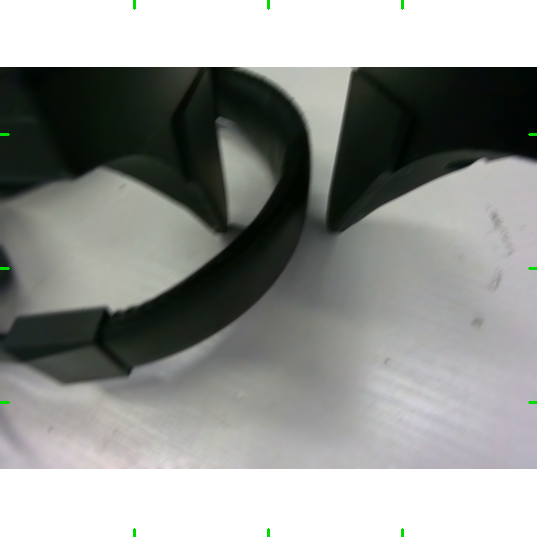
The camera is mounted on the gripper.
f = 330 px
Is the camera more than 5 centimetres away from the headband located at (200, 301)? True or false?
True.
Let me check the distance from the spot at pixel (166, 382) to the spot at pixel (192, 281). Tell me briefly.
Best guess: 4 centimetres.
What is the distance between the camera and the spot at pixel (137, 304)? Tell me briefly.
13 centimetres from the camera.
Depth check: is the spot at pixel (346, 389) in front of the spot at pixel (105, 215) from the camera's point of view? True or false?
True.
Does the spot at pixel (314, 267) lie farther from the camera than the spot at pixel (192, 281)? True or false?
True.
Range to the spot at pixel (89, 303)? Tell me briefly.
13 centimetres from the camera.
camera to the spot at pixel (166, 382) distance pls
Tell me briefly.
About 12 centimetres from the camera.
